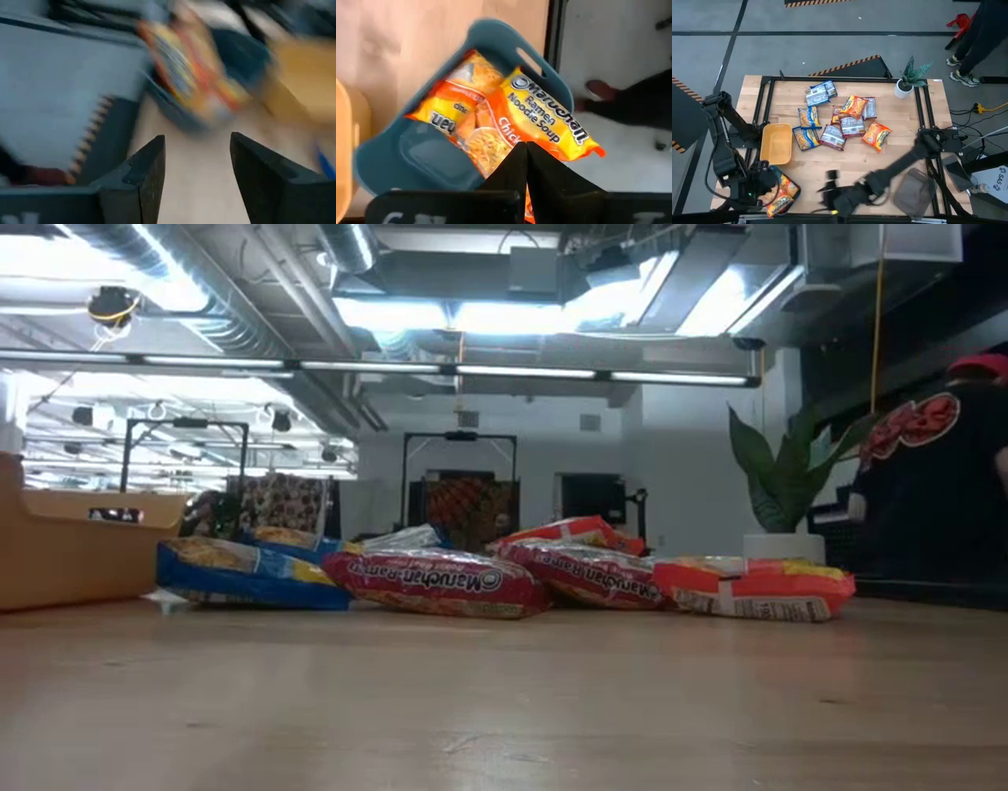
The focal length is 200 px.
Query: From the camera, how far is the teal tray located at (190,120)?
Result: approx. 32.4 cm
